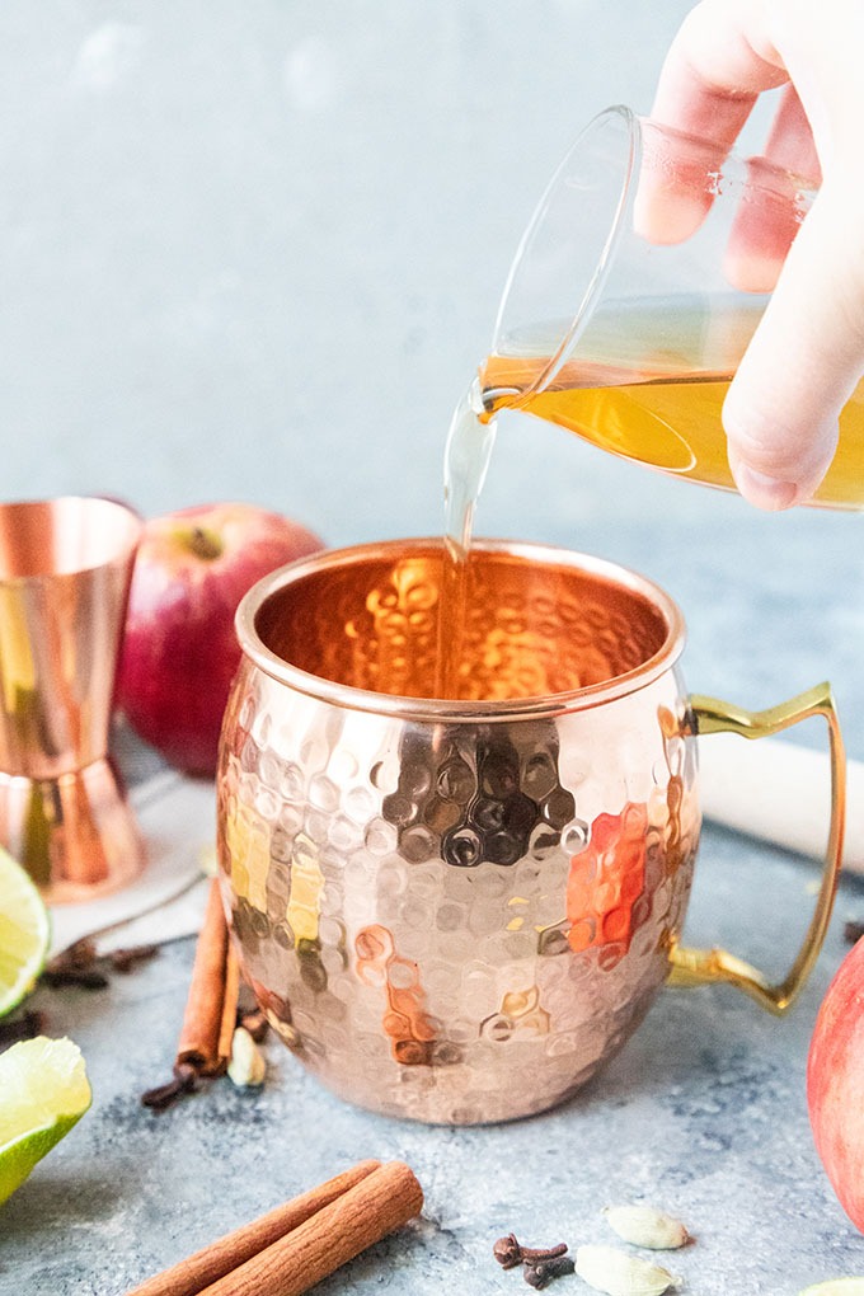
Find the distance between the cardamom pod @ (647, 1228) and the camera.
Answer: around 41.9 cm
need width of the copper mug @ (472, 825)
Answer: around 10.6 cm
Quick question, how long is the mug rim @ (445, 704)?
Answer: around 8.2 cm
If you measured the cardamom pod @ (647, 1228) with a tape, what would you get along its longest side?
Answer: around 1.6 cm
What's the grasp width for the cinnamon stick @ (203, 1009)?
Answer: around 1.0 cm
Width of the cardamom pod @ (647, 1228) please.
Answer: around 0.7 cm
